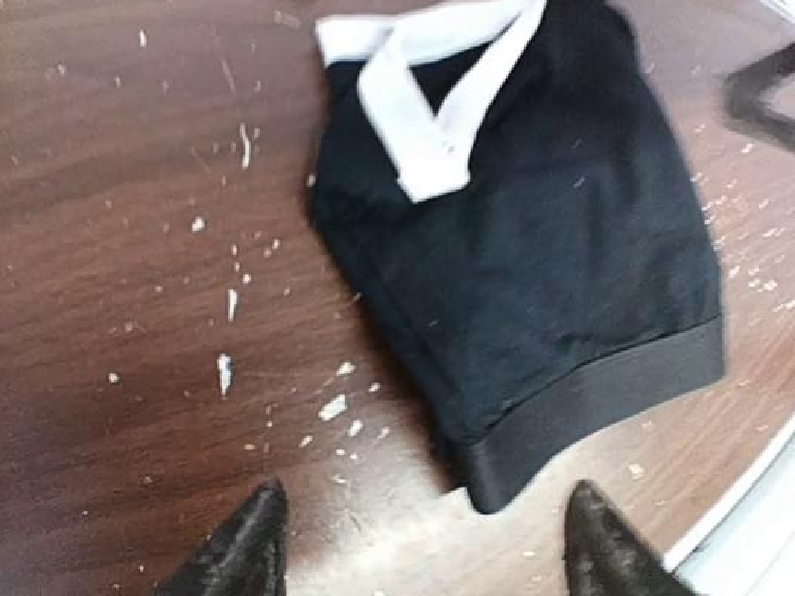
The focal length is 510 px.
the black cloth at pixel 543,295 less than 19 centimetres from the end effector fingertips
Reply YES or NO.
Answer:
YES
